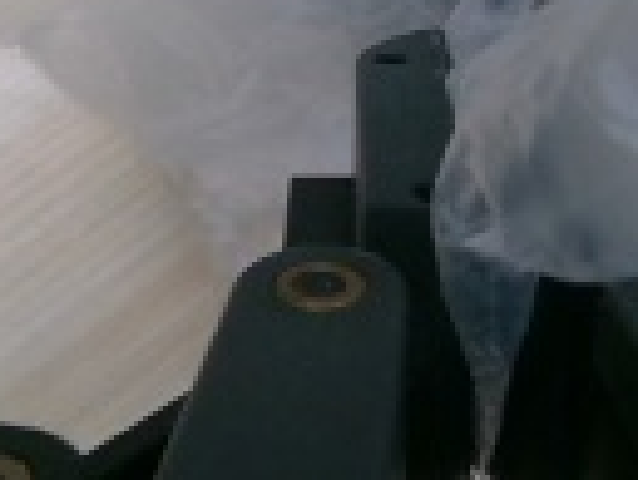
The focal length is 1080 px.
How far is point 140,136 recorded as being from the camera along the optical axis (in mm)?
158

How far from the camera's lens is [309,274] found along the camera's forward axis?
80 mm

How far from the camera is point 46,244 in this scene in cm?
15.7

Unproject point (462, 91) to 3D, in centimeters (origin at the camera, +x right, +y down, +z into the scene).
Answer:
(1.3, -1.4, 9.8)

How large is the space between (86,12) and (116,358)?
0.162 feet

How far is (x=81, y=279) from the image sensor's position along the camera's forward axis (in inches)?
6.17

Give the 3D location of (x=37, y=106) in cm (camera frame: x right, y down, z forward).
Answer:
(-4.1, -2.0, 15.9)

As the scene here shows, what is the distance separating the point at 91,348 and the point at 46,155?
29 millimetres

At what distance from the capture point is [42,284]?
15.6cm

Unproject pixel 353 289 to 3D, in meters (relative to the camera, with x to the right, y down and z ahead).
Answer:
(0.003, 0.003, 0.078)

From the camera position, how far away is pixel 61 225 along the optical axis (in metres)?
0.157

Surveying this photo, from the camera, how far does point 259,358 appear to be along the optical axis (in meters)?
0.071

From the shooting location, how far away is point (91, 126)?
16.0 centimetres

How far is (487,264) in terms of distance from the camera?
0.279 feet
